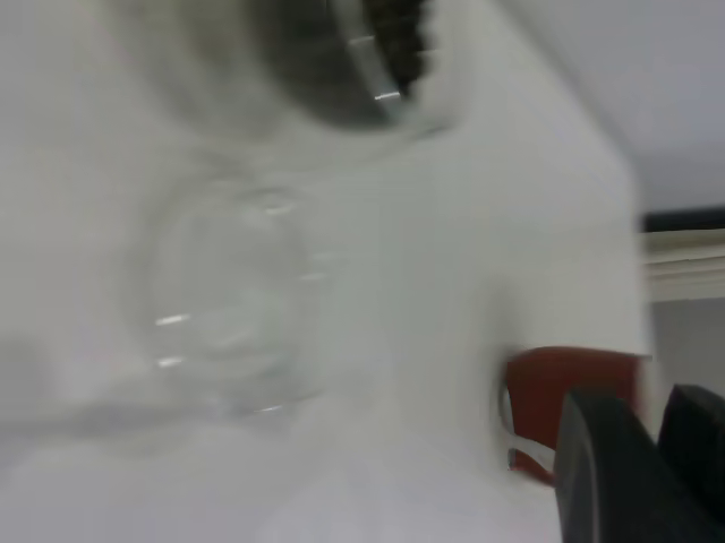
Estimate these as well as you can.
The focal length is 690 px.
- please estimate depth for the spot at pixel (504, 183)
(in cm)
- 51.2 cm.
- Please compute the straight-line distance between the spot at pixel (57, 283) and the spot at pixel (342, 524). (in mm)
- 164 mm.
